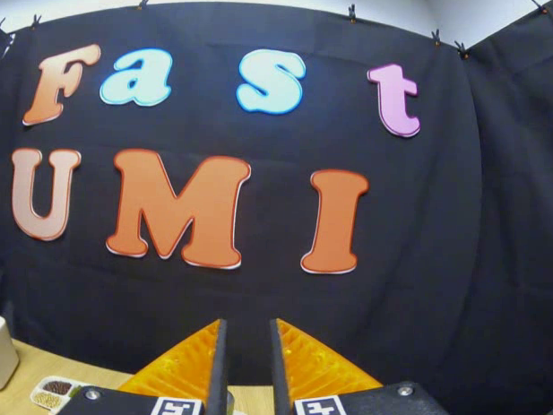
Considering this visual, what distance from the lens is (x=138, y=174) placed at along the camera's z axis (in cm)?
68.1

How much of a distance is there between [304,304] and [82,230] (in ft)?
2.080

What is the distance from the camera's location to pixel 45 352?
0.547 m

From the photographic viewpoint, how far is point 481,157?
2.733 ft

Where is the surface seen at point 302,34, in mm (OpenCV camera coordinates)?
(97, -628, 780)

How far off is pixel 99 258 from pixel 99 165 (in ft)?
0.943

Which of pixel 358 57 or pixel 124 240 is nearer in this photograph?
pixel 124 240

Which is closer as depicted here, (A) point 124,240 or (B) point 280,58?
(A) point 124,240

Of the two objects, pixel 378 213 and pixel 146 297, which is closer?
pixel 146 297

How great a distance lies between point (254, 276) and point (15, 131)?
0.931m

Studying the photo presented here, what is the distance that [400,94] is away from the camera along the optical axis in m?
0.790

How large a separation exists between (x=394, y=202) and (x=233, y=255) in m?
0.465

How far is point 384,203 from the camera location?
768 mm

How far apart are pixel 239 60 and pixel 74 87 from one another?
524 mm

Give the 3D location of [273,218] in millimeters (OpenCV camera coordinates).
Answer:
(-6, 30, 722)

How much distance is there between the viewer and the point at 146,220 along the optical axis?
681 mm

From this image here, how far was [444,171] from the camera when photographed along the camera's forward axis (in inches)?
31.64

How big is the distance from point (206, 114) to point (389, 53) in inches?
26.21

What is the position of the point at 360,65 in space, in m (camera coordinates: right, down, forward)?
(0.275, -0.504, 0.796)

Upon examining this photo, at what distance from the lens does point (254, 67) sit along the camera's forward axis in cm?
73.7

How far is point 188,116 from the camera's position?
2.326ft
